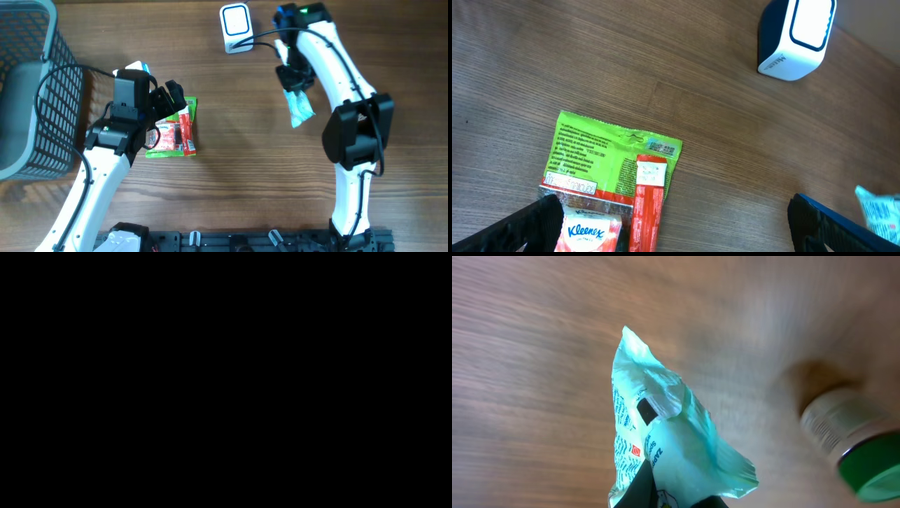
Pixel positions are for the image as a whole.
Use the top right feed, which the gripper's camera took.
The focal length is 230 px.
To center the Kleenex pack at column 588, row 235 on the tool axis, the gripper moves 7.2 centimetres left and 9.0 centimetres down.
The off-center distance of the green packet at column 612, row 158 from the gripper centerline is 6.6 centimetres left.
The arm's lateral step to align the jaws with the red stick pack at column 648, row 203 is 2.8 centimetres left.
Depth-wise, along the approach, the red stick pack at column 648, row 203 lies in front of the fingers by 10.4 centimetres.
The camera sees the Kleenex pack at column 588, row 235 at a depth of 18.6 centimetres.
